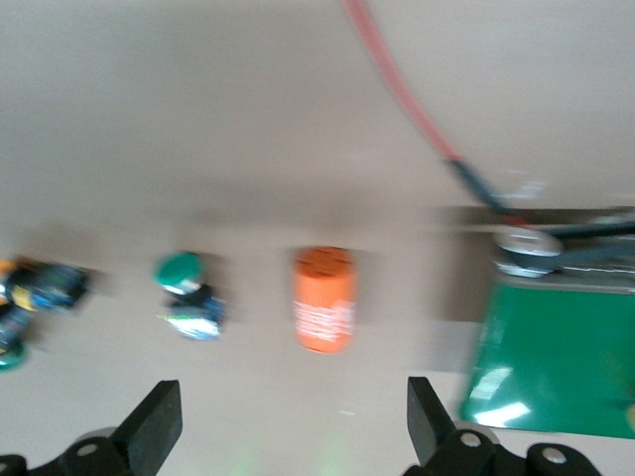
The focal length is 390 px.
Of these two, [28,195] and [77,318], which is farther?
[77,318]

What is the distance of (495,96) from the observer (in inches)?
9.46

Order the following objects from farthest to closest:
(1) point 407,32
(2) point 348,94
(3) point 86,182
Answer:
(3) point 86,182 → (2) point 348,94 → (1) point 407,32

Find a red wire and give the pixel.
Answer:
(397, 79)

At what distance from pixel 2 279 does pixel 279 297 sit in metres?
0.244

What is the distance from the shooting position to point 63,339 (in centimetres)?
41.3

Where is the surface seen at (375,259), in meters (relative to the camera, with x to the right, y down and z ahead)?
(0.045, 0.014, 0.318)

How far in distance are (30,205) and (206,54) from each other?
0.682ft

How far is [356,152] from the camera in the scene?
0.269 meters

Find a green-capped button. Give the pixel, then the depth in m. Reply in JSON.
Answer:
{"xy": [190, 297], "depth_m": 0.325}

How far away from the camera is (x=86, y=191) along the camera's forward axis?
0.307 metres

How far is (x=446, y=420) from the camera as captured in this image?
11.7cm

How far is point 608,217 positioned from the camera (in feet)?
0.895

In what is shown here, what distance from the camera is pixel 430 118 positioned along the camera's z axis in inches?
9.90

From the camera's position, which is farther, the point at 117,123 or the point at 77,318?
the point at 77,318

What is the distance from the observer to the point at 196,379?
0.430 meters

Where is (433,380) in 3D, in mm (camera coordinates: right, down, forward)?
(116, 142, 395)

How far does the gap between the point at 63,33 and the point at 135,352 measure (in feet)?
1.009

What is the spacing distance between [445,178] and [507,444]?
1.159 feet
